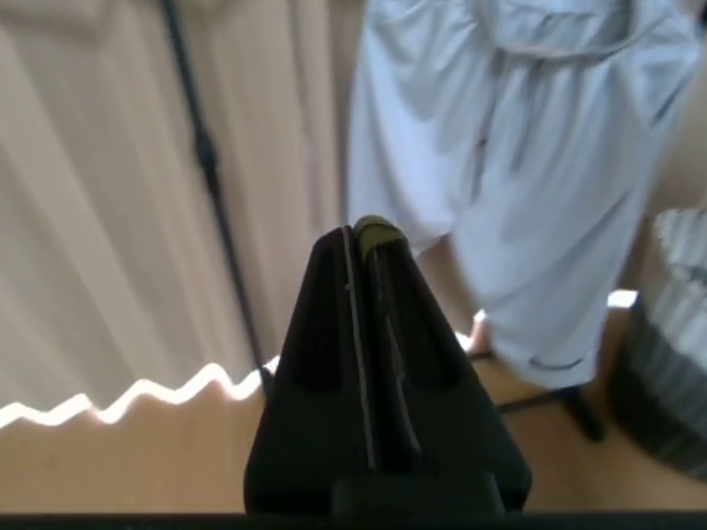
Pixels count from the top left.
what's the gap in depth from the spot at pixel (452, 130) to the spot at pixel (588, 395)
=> 50.7 centimeters
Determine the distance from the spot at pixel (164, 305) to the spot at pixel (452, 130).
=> 74.3 centimeters
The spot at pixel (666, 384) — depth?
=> 106.6 centimeters
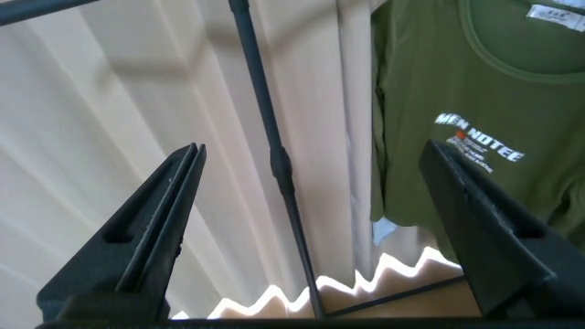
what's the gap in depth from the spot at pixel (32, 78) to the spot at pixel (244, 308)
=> 67.5 centimeters
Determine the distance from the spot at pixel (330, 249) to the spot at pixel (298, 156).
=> 43.4 centimeters
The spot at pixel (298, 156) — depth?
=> 79.0 centimeters
